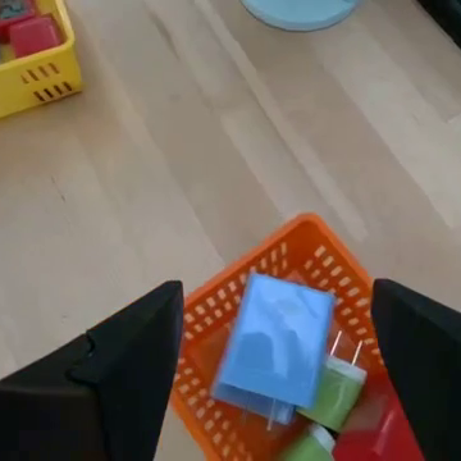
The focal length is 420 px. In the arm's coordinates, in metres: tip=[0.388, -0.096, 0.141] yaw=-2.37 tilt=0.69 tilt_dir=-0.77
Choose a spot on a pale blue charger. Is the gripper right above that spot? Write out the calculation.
Pale blue charger: at (274, 342)
Where the gripper would land: (270, 331)
Offset right in the image ≈ 0.002 m
Offset up in the image ≈ -0.005 m
Image right, in the arm's axes = (cos(yaw), sin(yaw)) = (cos(-2.37), sin(-2.37)) = (-0.717, -0.697)
Image up, in the arm's axes = (-sin(yaw), cos(yaw)) = (0.697, -0.717)
Move = offset right * image right + offset up * image up = 0.002 * (-0.717, -0.697) + (-0.005) * (0.697, -0.717) = (-0.005, 0.002) m
New position = tip + move = (0.388, -0.096) + (-0.005, 0.002) = (0.383, -0.094) m
Length of the move = sqrt((-0.005)^2 + 0.002^2) = 0.005 m
Lined up (within 0.02 m)? 0.005 < 0.02, so yes
